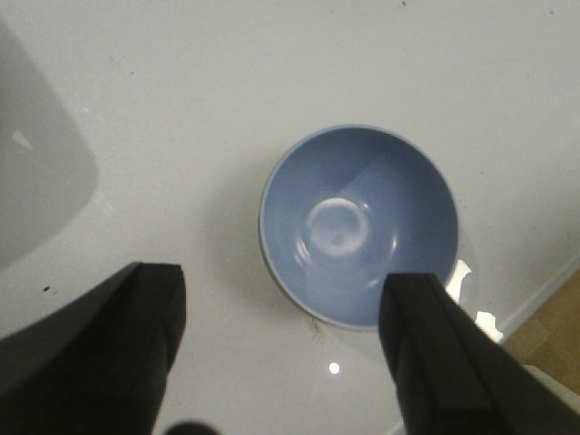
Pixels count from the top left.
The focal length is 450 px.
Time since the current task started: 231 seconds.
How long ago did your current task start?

The current task started 231 seconds ago.

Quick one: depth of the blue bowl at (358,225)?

Roughly 35.6 centimetres

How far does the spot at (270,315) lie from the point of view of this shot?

Roughly 33.9 centimetres

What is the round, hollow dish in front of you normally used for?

Holding food

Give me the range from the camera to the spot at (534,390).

Roughly 7.4 centimetres

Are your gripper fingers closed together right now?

No, they are apart.

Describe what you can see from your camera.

A blue bowl sits on a pale, speckled surface, with light reflecting inside it. Two dark gripper fingers reach in from the bottom of the view, and a plain pale object is partly visible at the left edge. A brown area shows past the edge of the surface at the lower right.

